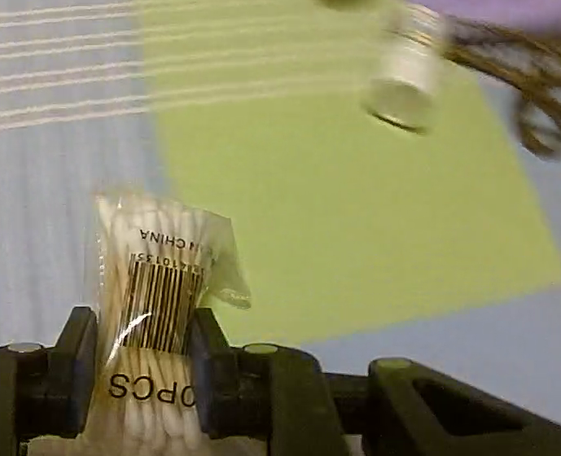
The distance between the lens and point 236,14 is 0.251 metres.
The distance between the lens and point 550,221 is 0.238 metres.
The distance between the lens and point 506,30 is 0.270 metres.
The distance between the lens and point 208,98 is 0.228 metres.
The distance between the lens and point 525,263 is 0.226 metres.
